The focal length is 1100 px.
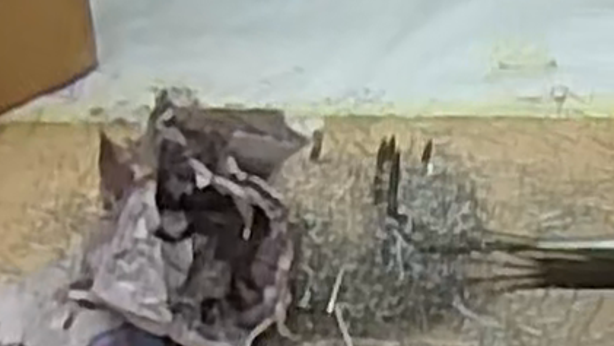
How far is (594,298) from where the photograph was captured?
59.3 cm

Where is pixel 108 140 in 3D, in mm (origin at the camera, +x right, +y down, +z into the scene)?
(-104, -17, 595)

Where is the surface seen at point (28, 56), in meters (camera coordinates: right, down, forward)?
(-0.211, -0.088, 0.868)

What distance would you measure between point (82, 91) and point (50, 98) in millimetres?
25

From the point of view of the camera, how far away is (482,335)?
0.57 metres

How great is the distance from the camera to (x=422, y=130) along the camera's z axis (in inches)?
31.14

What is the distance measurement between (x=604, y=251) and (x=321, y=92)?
0.32m

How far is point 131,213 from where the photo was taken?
562 millimetres

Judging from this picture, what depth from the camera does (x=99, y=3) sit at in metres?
1.07

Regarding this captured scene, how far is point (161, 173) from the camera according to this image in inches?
22.59

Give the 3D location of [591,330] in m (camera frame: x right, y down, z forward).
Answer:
(0.150, 0.083, 0.569)

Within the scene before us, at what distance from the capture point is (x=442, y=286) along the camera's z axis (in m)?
0.59

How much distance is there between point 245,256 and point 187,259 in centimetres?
3.5

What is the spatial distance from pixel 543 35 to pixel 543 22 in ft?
0.09

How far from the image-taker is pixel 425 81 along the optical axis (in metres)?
0.86

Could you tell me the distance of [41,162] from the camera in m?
0.80
